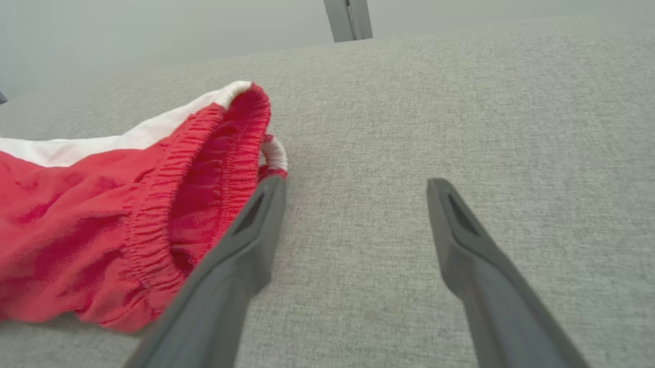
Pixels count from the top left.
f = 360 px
the point at (485, 191) depth: 17.2cm
the shorts at (60, 226) camera range: 16.1cm
real distance the shorts at (60, 226) to the point at (436, 297): 16.3cm
the point at (653, 189) z distance from camera: 15.1cm
the point at (467, 173) → the point at (461, 1) length: 49.7cm
the point at (467, 173)/the point at (20, 33) closer to camera: The point at (467, 173)
farther target (the point at (436, 297), the point at (461, 1)): The point at (461, 1)
